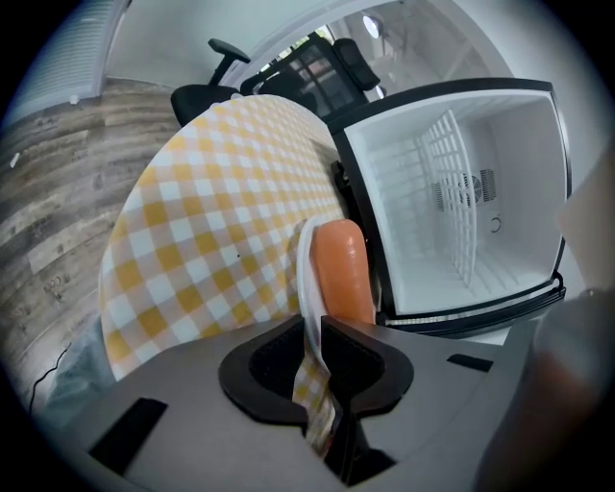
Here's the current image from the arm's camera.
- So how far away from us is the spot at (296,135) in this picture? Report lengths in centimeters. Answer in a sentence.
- Seen from the camera, the spot at (296,135) lies at a depth of 17.9 centimeters.
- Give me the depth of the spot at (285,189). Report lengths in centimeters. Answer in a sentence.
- The spot at (285,189) is at a depth of 13.3 centimeters.
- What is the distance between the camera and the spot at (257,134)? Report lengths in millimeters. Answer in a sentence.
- The z-distance from the camera to the spot at (257,134) is 113 millimeters.
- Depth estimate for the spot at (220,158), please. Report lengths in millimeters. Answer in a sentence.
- The camera sees the spot at (220,158) at a depth of 79 millimeters.
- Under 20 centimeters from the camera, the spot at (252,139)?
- Yes.
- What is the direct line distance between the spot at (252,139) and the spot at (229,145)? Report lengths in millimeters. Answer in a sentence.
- The 3D distance between the spot at (252,139) and the spot at (229,145) comes to 30 millimeters.
